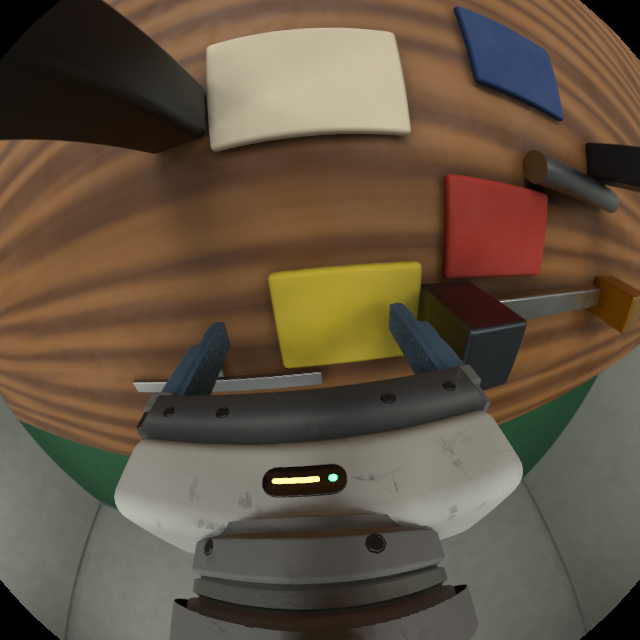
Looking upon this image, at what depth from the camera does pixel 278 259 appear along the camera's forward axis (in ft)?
0.545

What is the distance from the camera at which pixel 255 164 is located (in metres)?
0.135

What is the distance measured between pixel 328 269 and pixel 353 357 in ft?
0.244

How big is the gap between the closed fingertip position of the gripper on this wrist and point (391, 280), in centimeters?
6.6

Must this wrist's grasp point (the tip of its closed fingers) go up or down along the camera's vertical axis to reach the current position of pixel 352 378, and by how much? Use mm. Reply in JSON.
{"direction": "down", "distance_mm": 49}

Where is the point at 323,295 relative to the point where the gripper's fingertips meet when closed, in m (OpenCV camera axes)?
(0.011, -0.020, 0.006)

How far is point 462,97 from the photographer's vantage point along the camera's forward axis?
0.362 feet

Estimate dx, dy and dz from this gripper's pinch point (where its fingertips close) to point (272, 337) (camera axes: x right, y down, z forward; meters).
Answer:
(-0.029, 0.010, 0.031)

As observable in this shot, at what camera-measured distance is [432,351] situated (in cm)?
10.7

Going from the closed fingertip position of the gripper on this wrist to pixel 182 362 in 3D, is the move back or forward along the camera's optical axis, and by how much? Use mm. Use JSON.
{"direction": "back", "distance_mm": 47}

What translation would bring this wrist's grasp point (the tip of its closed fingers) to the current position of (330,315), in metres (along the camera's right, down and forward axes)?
(0.016, -0.007, 0.013)

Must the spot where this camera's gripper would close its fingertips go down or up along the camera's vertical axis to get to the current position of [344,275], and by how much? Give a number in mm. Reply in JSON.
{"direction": "up", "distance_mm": 33}

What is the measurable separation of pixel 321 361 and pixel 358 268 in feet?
0.259

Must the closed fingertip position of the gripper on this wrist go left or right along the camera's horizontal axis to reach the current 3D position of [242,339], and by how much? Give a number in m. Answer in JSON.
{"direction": "left", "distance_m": 0.054}

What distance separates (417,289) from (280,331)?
0.346 feet

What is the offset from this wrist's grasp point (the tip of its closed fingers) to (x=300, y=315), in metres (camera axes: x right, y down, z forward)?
(-0.006, -0.007, 0.012)

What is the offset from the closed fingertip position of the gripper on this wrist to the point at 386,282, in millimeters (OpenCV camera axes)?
(55, -30, 4)

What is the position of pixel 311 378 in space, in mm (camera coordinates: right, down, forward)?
(-7, 50, 208)

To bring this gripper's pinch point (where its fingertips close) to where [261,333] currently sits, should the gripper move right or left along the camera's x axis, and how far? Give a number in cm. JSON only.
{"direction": "left", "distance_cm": 3.8}

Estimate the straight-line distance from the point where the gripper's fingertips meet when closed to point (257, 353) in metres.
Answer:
0.062
